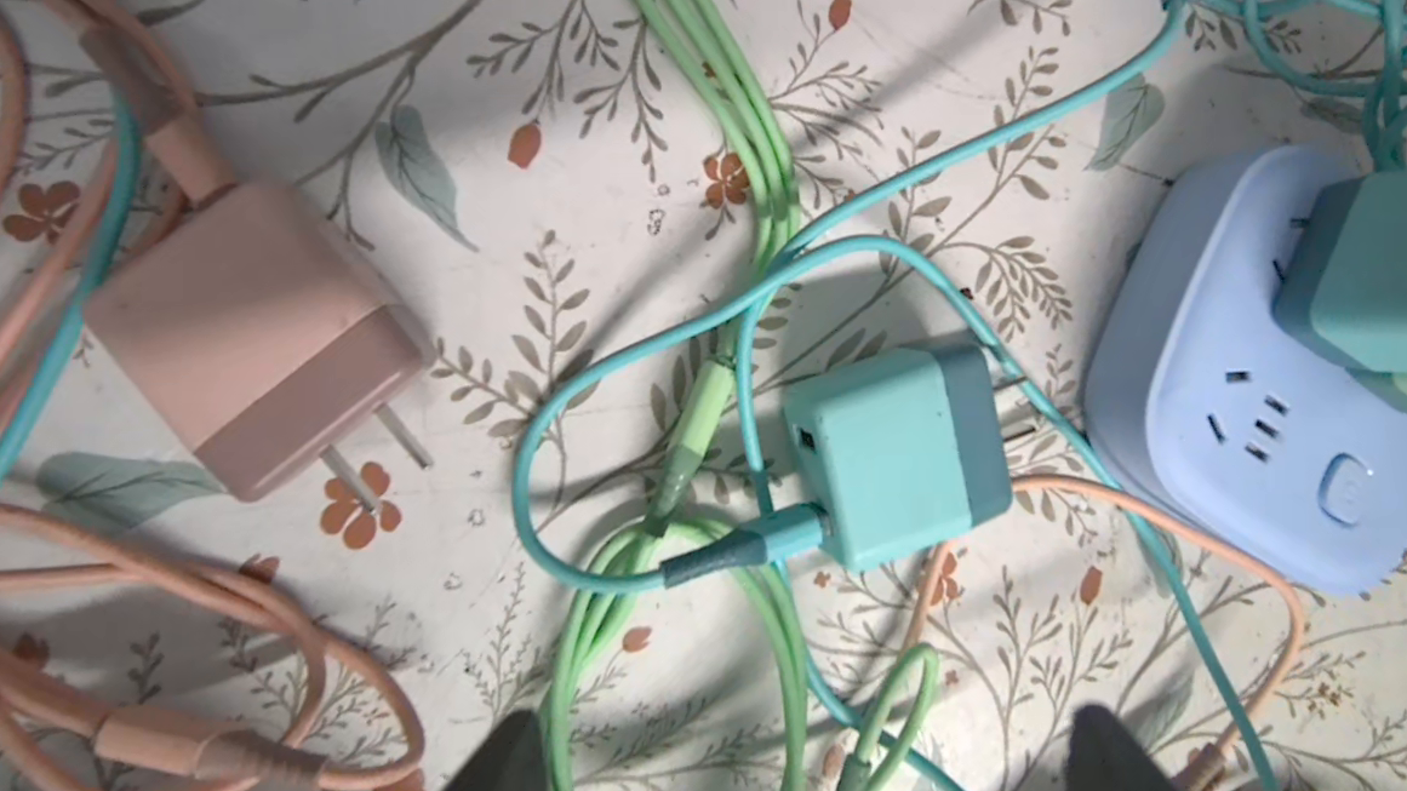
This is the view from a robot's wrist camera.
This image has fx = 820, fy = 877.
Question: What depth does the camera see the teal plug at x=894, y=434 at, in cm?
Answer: ~19 centimetres

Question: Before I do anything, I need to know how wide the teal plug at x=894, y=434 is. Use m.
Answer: ~0.05 metres

